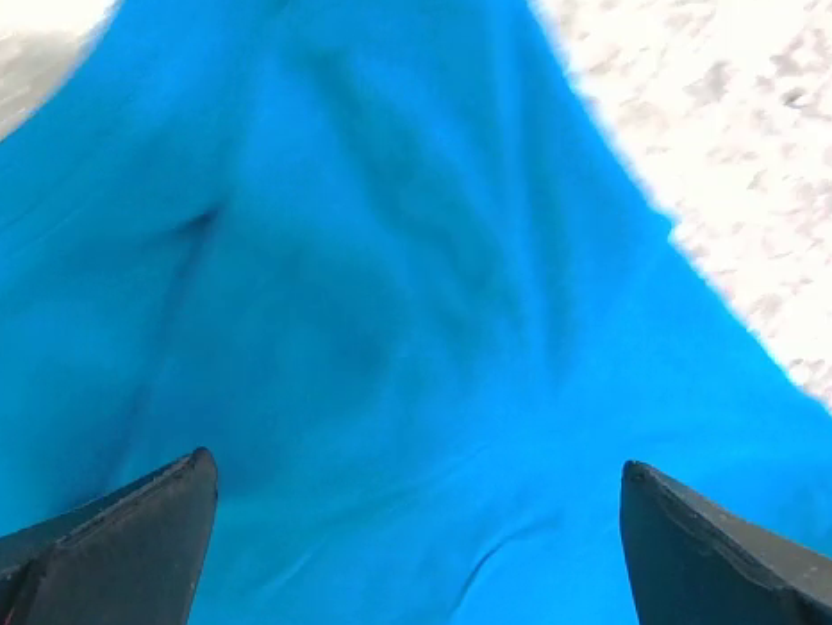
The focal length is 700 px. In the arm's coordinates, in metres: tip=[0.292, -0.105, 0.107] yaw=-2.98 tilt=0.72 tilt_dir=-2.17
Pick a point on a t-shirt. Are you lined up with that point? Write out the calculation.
T-shirt: pixel (316, 233)
Where the gripper would land, going straight down: (277, 349)
Offset right in the picture ≈ 0.015 m
Offset up in the picture ≈ 0.036 m
Picture right, in the arm's axes = (cos(yaw), sin(yaw)) = (cos(-2.98), sin(-2.98)) = (-0.987, -0.161)
Picture up, in the arm's axes = (-sin(yaw), cos(yaw)) = (0.161, -0.987)
Move = offset right × picture right + offset up × picture up = 0.015 × (-0.987, -0.161) + 0.036 × (0.161, -0.987) = (-0.009, -0.038) m
Target = tip + move = (0.292, -0.105) + (-0.009, -0.038) = (0.283, -0.143) m
Length of the move = √((-0.009)² + (-0.038)²) = 0.039 m
Lined up (within 0.02 m)? 0.039 ≥ 0.02, so no
